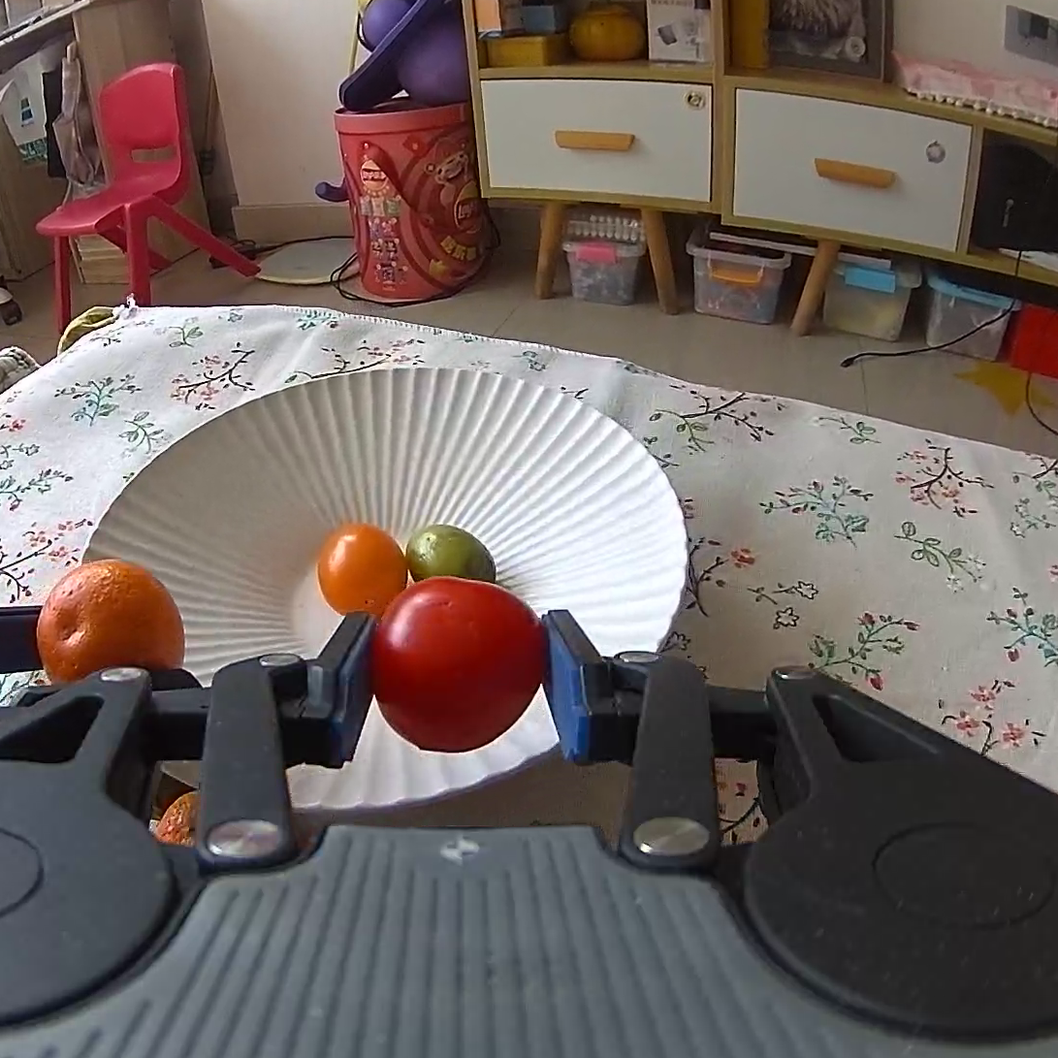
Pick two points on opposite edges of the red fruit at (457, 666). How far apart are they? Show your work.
Actual span ≈ 3.1 cm
Edges: (443, 751), (472, 581)
Span in pixels = √((472 - 443)² + (751 - 581)²) = 172 px
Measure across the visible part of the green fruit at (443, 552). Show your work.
Actual span ≈ 2.9 cm
Edges: (405, 552), (490, 554)
Span in pixels = √((490 - 405)² + (554 - 552)²) = 85 px
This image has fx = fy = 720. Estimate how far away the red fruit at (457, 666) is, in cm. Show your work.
Depth = focal length · actual span / span in pixels = 720 · 3.1 / 172 = 13.0 cm
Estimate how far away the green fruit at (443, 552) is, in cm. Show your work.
Depth = focal length · actual span / span in pixels = 720 · 2.9 / 85 = 24.6 cm
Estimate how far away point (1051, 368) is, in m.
0.88
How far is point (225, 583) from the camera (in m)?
0.25
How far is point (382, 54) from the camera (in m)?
1.04
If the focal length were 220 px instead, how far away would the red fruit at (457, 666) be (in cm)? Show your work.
Depth = focal length · actual span / span in pixels = 220 · 3.1 / 172 = 4.0 cm
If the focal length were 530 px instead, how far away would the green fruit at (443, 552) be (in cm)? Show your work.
Depth = focal length · actual span / span in pixels = 530 · 2.9 / 85 = 18.1 cm
